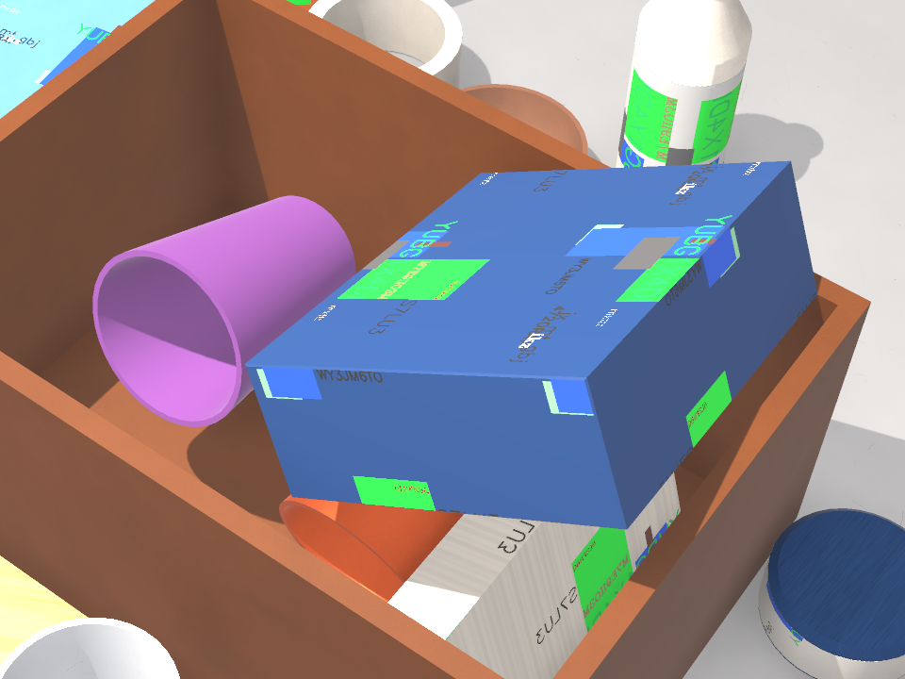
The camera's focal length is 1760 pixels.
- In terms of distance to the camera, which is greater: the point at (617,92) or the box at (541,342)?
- The point at (617,92)
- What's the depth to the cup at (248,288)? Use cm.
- 79.4 cm
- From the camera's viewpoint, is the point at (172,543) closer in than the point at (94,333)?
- Yes
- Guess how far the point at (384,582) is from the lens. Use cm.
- 84.6 cm
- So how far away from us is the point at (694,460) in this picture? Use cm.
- 90.8 cm
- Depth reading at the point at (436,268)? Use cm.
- 74.7 cm
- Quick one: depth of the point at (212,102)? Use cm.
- 95.2 cm
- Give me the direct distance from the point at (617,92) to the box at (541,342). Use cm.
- 48.3 cm
